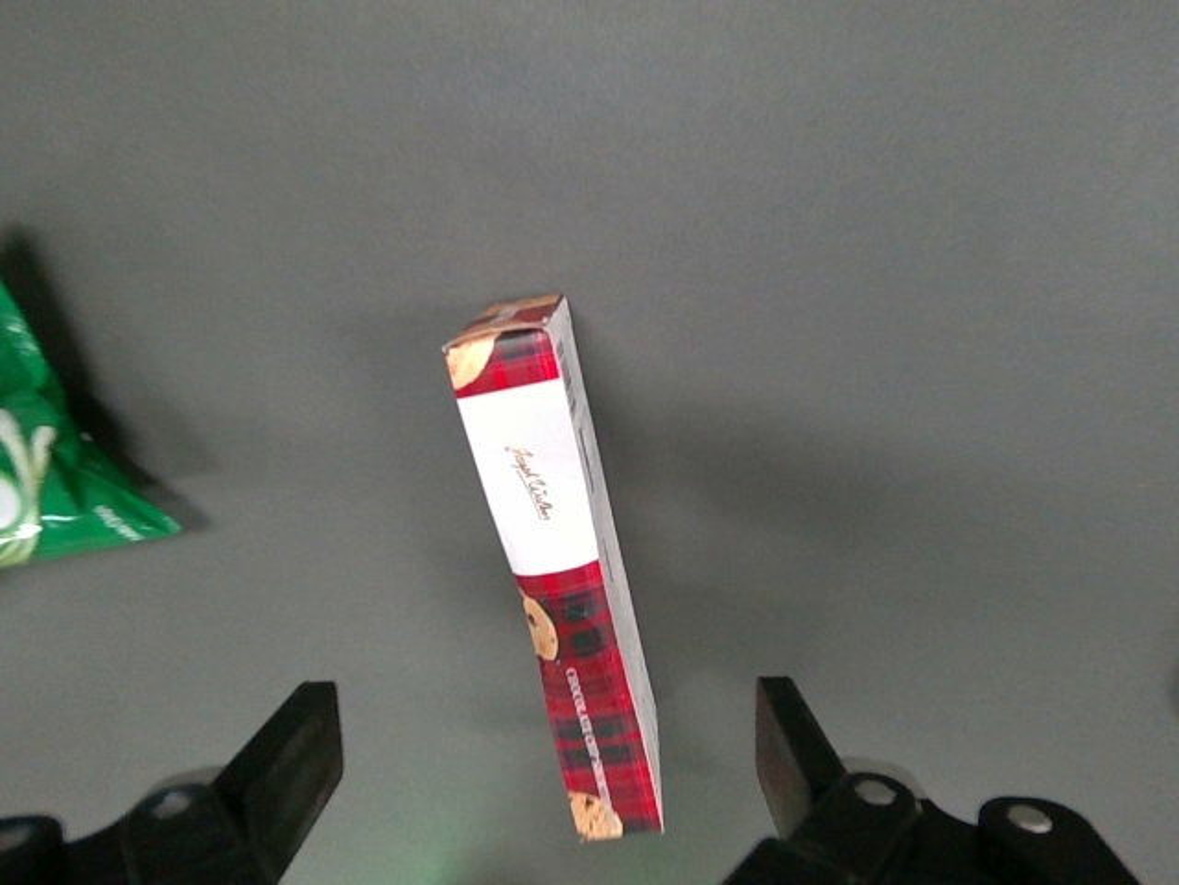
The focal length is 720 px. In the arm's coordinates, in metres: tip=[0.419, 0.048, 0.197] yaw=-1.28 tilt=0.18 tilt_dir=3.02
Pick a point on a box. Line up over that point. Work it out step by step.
Box: pixel (553, 554)
Where the gripper would land: (581, 496)
Offset right in the picture ≈ -0.011 m
Offset up in the picture ≈ -0.025 m
Picture right, in the arm's axes = (cos(yaw), sin(yaw)) = (cos(-1.28), sin(-1.28)) = (0.287, -0.958)
Picture up, in the arm's axes = (-sin(yaw), cos(yaw)) = (0.958, 0.287)
Move = offset right × picture right + offset up × picture up = -0.011 × (0.287, -0.958) + (-0.025) × (0.958, 0.287) = (-0.027, 0.003) m
Target = tip + move = (0.419, 0.048) + (-0.027, 0.003) = (0.392, 0.051) m
Length of the move = √((-0.027)² + 0.003²) = 0.027 m
Lined up before moving (within 0.02 m)? 0.027 ≥ 0.02, so no
